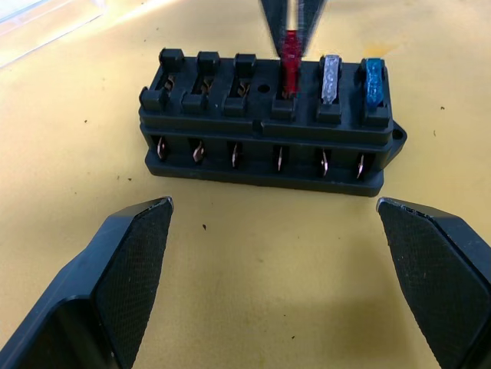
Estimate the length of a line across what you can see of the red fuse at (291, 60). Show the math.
Actual size ≈ 2.2 cm
Endpoints: (291, 31), (291, 97)
Apparent size = 97 - 31 = 66 px
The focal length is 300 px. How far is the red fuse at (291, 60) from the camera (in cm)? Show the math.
Distance = focal length × actual size / apparent size = 300 × 2.2 / 66 = 10.0 cm
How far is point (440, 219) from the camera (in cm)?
7.3
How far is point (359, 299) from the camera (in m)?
0.098
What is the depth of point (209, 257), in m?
0.110
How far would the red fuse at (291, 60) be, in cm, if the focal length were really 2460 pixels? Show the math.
Distance = focal length × actual size / apparent size = 2460 × 2.2 / 66 = 82.0 cm
